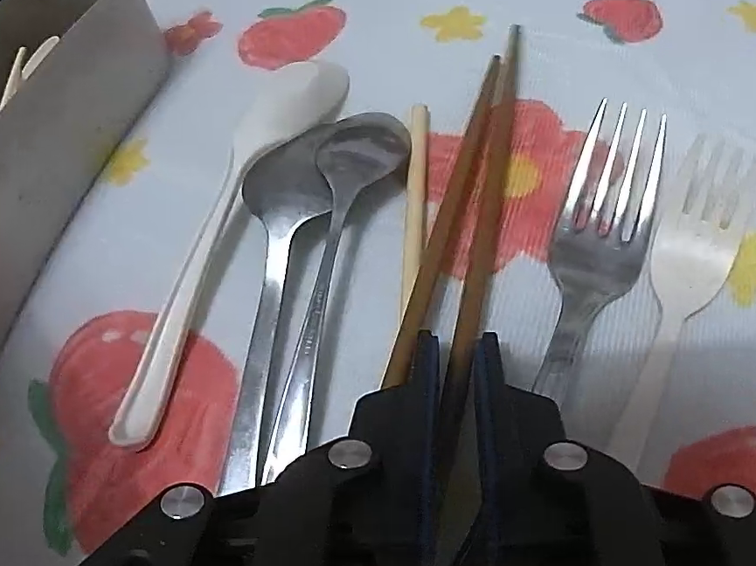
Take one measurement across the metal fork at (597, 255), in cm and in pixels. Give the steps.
True size ≈ 2.7 cm
Edge pixels: (550, 240), (641, 270)
Size in pixels = √((641 - 550)² + (270 - 240)²) = 96 px
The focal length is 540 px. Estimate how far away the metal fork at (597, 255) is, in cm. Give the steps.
Distance = focal length × true size / size in pixels = 540 × 2.7 / 96 = 15.2 cm
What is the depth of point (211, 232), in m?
0.157
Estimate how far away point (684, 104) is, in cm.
17.6
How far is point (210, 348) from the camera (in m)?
0.138
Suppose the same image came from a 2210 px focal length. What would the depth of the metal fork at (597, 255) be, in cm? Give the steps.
Distance = focal length × true size / size in pixels = 2210 × 2.7 / 96 = 62.2 cm
